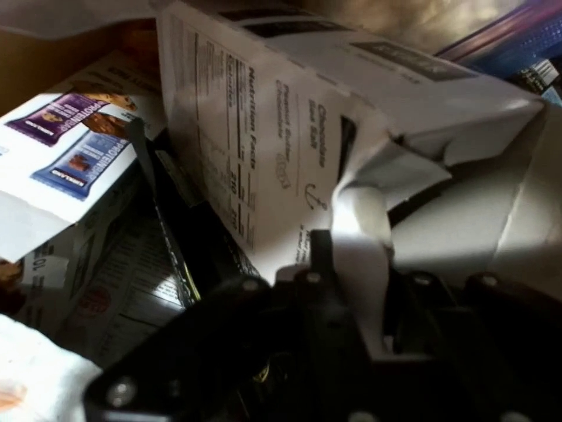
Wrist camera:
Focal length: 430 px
Input: What distance is the white box seen at (x=274, y=128) from the camera at? Roughly is fine.
Output: Approximately 19 cm.
Input: Pixel (x=485, y=232) vs pixel (x=448, y=351): how much deeper into the scene is the first? Roughly is fine.
Output: Approximately 9 cm.
Input: Compute the depth of pixel (x=493, y=206) in camera coordinates. Roughly is fine.
Output: Approximately 17 cm.
Input: Depth to pixel (x=497, y=133), please. Roughly is fine.
Output: Approximately 15 cm.
Input: Distance from camera: which is greater, pixel (x=379, y=81) or pixel (x=223, y=134)?
Output: Pixel (x=223, y=134).
Input: Where along the depth axis is pixel (x=136, y=241), counting from the camera? Roughly is fine.
Output: Approximately 42 cm.
Input: In three-dimensional space, how far apart are pixel (x=493, y=206) and the white box seen at (x=274, y=128)? Roughly is fine.
Output: Approximately 9 cm.
